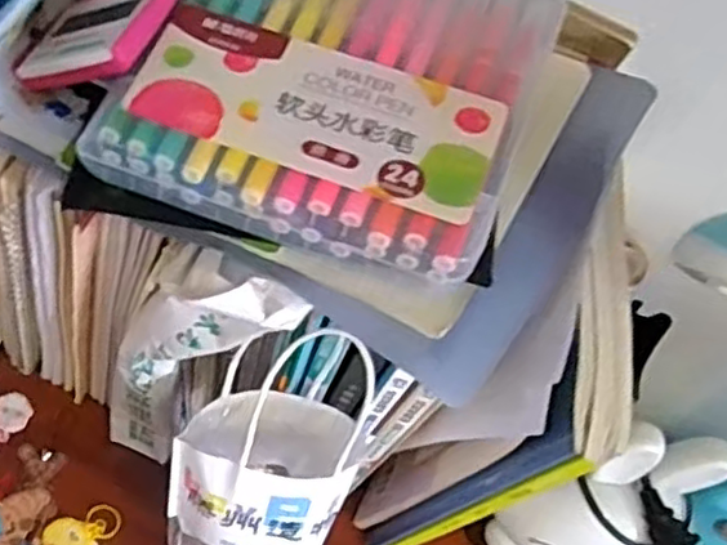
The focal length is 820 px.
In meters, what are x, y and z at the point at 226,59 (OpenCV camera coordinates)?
(-0.067, -0.100, 0.407)

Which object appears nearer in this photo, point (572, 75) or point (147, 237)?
point (147, 237)

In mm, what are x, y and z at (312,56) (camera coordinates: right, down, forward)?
(-27, -101, 417)

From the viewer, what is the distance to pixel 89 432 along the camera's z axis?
0.61 m

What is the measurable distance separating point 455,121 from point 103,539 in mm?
380

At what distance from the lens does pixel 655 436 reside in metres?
0.54

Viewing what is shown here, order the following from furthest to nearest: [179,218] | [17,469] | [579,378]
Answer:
[17,469] > [579,378] > [179,218]

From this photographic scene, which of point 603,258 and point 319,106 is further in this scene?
point 603,258

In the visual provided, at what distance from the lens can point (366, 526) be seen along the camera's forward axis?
0.63m

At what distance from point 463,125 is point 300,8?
105 mm

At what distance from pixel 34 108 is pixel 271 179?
0.15 meters

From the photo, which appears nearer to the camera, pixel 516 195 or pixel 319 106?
pixel 319 106

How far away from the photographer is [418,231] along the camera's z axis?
0.38 metres

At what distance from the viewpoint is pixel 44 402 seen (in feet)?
1.99

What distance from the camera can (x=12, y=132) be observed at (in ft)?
1.38

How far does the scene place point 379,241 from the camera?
37.5 cm

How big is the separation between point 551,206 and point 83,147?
235mm

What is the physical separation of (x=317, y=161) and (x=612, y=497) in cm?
33.1

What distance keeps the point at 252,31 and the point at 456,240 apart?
0.472 feet

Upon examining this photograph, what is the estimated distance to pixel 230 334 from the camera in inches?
16.53

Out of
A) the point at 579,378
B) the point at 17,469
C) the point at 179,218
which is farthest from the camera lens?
the point at 17,469

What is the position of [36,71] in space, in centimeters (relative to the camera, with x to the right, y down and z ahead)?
(-16.7, -10.4, 41.6)

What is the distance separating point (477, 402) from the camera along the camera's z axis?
473mm
